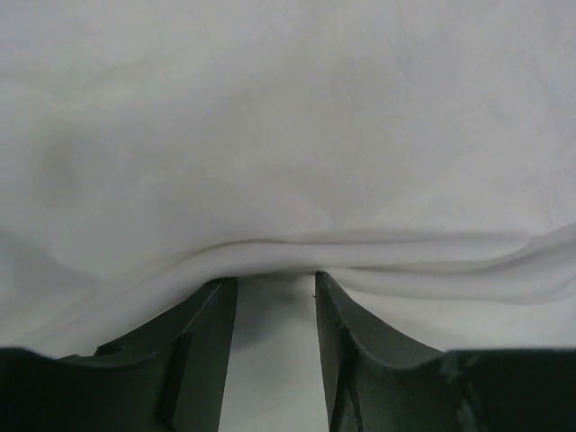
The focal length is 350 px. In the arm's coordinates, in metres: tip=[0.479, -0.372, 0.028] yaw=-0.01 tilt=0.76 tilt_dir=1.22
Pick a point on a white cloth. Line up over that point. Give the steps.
White cloth: pixel (381, 143)
Going straight down, the gripper lands at: (270, 272)
Offset right in the image ~ 0.054 m
Offset up in the image ~ 0.058 m
Image right, in the arm's axes = (cos(yaw), sin(yaw)) = (cos(-0.01), sin(-0.01)) = (1.000, -0.010)
Image up, in the arm's axes = (-sin(yaw), cos(yaw)) = (0.010, 1.000)
Move = offset right * image right + offset up * image up = 0.054 * (1.000, -0.010) + 0.058 * (0.010, 1.000) = (0.055, 0.057) m
Goal = tip + move = (0.479, -0.372) + (0.055, 0.057) = (0.534, -0.315) m
Length of the move = sqrt(0.055**2 + 0.057**2) = 0.079 m
Lined up to begin with (within 0.02 m)? 0.079 >= 0.02, so no
